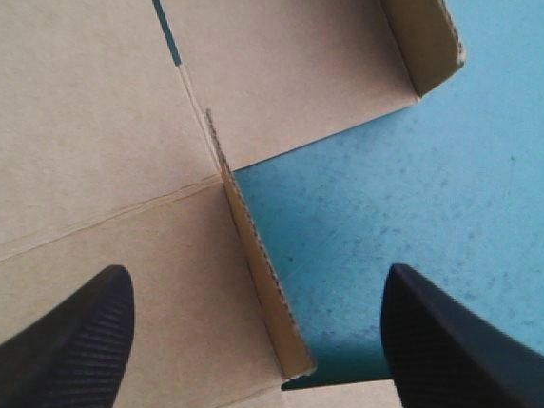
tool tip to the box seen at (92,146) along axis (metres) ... 0.127
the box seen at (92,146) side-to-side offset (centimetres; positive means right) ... -8.2
